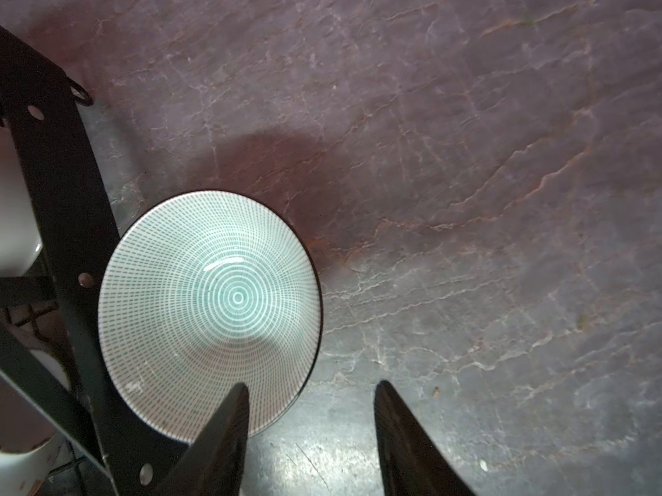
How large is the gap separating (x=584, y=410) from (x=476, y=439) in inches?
2.44

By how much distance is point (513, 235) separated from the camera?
182mm

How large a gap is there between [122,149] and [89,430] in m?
0.172

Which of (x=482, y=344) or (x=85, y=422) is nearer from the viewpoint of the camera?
(x=85, y=422)

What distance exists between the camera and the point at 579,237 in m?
0.180

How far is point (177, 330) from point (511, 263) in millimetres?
203

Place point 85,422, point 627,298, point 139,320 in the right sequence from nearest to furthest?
1. point 85,422
2. point 139,320
3. point 627,298

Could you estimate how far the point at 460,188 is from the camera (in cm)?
18.4

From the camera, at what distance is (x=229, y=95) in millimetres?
193

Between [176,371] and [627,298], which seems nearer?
[176,371]

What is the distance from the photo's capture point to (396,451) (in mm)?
75

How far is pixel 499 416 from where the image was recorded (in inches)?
7.02

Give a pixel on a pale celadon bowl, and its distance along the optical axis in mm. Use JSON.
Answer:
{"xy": [209, 313], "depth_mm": 166}

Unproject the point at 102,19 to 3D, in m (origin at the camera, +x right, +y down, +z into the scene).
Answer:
(-0.179, -0.168, 0.200)

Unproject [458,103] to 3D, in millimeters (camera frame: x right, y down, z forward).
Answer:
(81, -87, 186)

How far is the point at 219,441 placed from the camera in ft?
0.220

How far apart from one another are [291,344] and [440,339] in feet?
0.307

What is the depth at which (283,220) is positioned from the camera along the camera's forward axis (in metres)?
0.128
